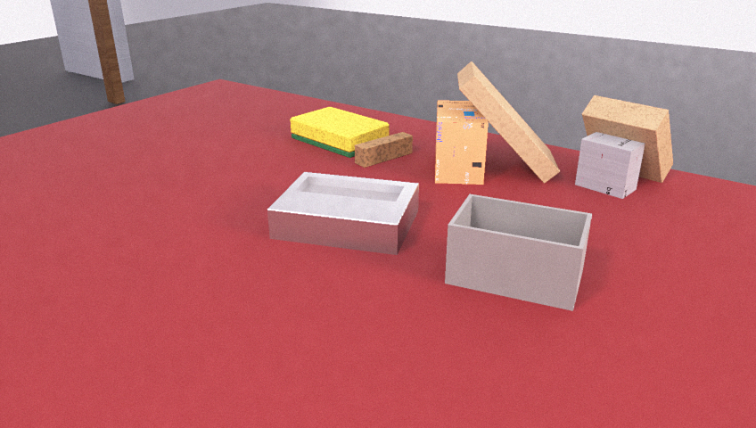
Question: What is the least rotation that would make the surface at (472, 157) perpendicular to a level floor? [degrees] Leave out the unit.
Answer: 0

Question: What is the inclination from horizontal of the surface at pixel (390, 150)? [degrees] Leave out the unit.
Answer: 90

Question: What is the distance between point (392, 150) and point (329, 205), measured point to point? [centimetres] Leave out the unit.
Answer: 18.9

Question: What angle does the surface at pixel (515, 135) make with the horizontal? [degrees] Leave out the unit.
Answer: 90

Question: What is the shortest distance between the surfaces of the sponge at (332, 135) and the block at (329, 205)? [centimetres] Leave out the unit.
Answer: 11.5

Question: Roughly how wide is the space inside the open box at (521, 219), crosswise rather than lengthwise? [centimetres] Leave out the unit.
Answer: 5.2

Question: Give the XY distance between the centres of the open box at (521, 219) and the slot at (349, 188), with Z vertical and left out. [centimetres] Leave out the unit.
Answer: 16.5

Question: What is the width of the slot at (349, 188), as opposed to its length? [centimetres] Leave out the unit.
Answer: 3.4

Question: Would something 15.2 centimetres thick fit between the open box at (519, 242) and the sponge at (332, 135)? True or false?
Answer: true

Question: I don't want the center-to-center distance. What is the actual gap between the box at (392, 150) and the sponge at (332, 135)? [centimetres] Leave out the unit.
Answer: 1.7

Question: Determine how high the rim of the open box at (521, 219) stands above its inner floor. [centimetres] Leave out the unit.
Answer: 4.6

